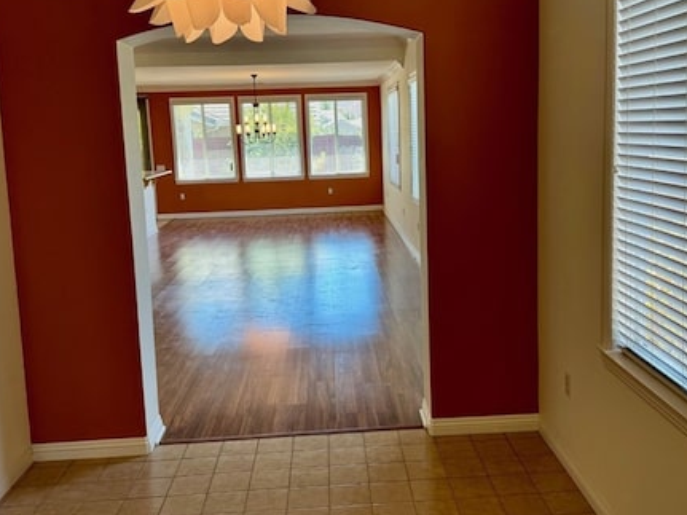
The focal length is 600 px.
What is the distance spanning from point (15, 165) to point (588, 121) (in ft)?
8.42

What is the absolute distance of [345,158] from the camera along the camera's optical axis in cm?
1097

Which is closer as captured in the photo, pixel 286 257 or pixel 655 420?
pixel 655 420

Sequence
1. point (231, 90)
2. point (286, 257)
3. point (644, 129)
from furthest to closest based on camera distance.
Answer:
point (231, 90) → point (286, 257) → point (644, 129)

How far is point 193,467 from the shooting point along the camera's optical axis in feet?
9.73

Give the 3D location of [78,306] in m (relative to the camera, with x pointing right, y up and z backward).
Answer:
(-1.29, -0.23, -3.01)

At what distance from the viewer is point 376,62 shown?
21.3ft

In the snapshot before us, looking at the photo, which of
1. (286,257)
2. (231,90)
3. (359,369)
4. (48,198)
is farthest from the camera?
(231,90)

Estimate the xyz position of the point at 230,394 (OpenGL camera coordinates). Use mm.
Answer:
(-682, -822, -3748)

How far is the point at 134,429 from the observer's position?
312 centimetres

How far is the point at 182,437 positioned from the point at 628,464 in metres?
2.16

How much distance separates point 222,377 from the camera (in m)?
4.01

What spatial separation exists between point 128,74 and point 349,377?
2.21 meters

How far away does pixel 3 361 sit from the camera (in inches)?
112

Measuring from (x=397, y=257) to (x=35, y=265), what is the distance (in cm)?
475

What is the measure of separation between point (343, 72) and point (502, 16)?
6.19 metres

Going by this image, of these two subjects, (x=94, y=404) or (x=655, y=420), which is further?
(x=94, y=404)

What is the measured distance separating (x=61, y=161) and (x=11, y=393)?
1.10 meters

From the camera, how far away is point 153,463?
3.04 metres

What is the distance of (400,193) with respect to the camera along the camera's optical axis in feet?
27.6

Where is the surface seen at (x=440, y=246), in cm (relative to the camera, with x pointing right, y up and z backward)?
(49, 6, -299)

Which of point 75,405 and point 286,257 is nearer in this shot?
point 75,405

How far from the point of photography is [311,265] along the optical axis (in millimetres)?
7017
